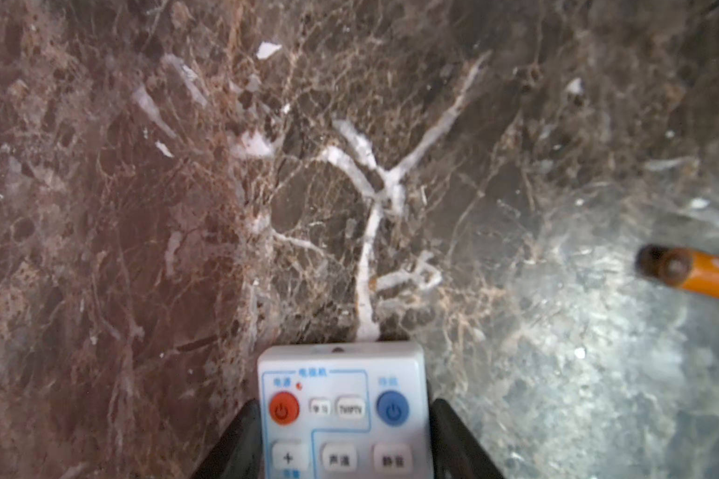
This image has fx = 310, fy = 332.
After applying np.flipud to the image, which would appear higher, the white remote control at (343, 394) or the orange strip at (694, 263)?
A) the white remote control
B) the orange strip
Answer: A
Suppose the orange strip at (694, 263) was accidentally set down in the white remote control at (343, 394)'s spot. To return it, should it go left or right in this view?
A) right
B) left
Answer: A
Moving the orange strip at (694, 263) the greatest distance sideways to touch a side border, which border, left or right, would it touch?
A) left
B) right
Answer: A
